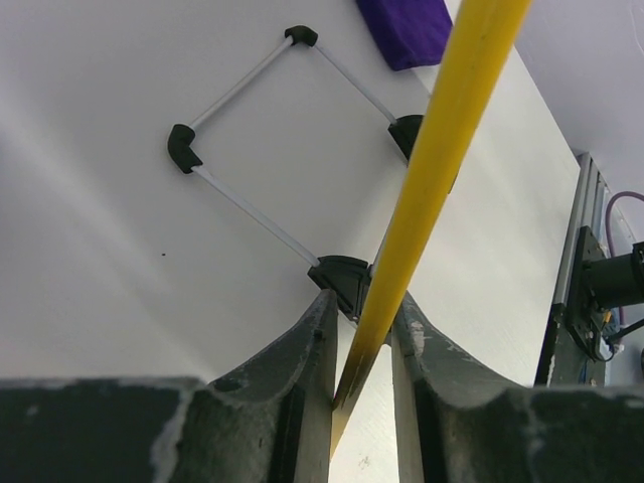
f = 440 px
Q: depth of the point at [612, 26]
I need it in m.
A: 0.593
Q: Tell me if the point at [74, 289] is beyond 0.08 metres from the camera.
A: yes
Q: For the log: distance between the point at [147, 184] and the point at [570, 236] in m?
A: 0.529
Q: is the point at [564, 25] further away than 1 metre from cam
A: no
